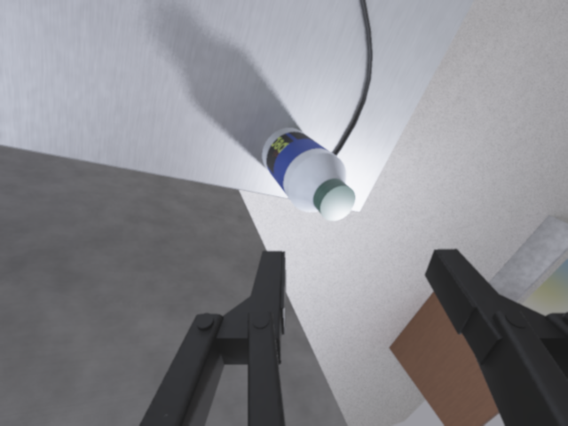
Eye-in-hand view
For this image, determine the depth of the bottle at pixel 308,174.
Answer: 206mm
How long would a straight line from the surface at 215,303 to the bottle at pixel 308,174 be?
Answer: 335mm
Tell me if the surface at 243,166 is farther away than the surface at 75,235. Reply YES or NO.
Answer: NO
What distance separates the surface at 504,189 from the camera?
Answer: 1966mm
